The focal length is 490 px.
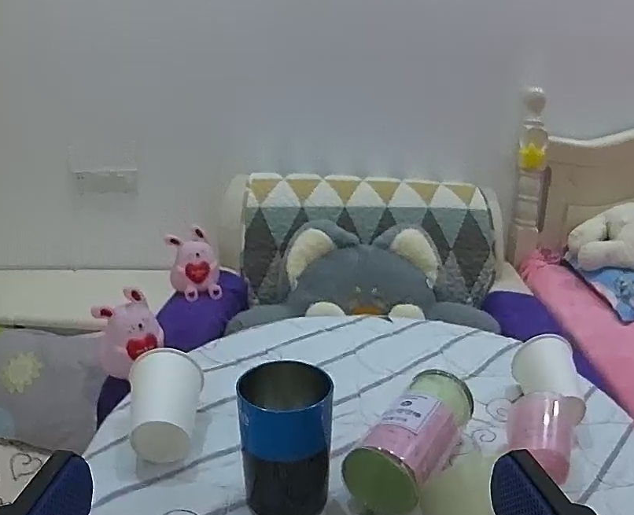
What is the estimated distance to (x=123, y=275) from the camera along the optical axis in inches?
59.93

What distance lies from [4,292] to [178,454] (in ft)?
4.409

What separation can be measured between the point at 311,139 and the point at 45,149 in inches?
35.23

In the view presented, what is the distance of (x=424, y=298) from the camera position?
1117 millimetres

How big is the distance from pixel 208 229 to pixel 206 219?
0.102 ft

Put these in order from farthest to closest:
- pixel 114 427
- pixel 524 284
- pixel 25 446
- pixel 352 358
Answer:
pixel 524 284, pixel 25 446, pixel 352 358, pixel 114 427

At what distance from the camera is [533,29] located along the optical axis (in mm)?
1213

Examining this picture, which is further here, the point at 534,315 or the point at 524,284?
the point at 524,284

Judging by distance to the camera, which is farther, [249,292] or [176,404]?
[249,292]

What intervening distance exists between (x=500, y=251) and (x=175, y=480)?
1114mm

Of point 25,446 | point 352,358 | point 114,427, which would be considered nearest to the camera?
point 114,427

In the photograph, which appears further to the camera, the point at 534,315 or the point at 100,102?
the point at 100,102

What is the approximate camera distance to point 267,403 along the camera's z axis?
1.095 ft

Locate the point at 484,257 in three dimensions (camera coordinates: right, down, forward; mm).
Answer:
(439, -7, 1227)

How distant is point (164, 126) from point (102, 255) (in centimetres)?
49.5

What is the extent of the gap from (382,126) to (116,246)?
0.935 m

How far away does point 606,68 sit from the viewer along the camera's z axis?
1.223 m

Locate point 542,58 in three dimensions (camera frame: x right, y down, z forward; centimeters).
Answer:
(66.3, -60.0, 123.9)

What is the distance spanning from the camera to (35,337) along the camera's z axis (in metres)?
1.107

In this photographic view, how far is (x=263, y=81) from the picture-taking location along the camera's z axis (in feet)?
4.371

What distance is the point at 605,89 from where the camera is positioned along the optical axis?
1.245 meters

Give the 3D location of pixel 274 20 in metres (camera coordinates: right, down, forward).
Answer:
(-0.110, -0.682, 1.272)

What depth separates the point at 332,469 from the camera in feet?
1.261
